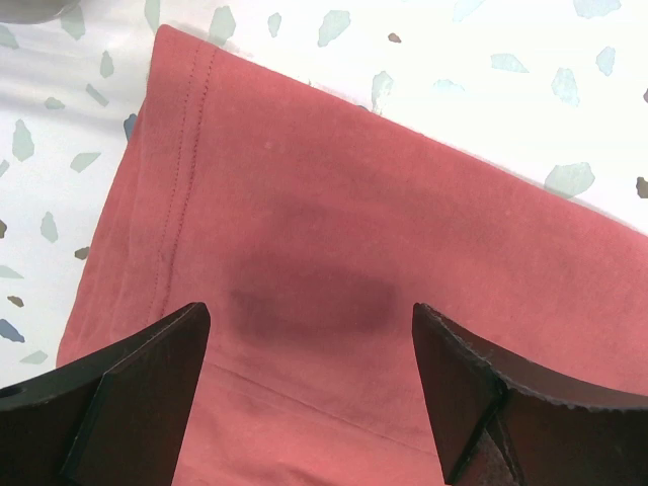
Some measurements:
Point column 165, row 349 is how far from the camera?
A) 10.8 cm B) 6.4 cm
A
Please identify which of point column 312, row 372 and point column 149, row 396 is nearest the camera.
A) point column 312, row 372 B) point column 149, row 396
B
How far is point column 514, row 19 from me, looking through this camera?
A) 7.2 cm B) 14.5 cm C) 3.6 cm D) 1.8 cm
B
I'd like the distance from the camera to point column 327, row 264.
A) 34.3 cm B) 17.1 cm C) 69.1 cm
B
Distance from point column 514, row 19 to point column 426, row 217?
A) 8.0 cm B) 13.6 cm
A
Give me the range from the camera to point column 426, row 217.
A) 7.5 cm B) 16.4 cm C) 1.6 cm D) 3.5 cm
B
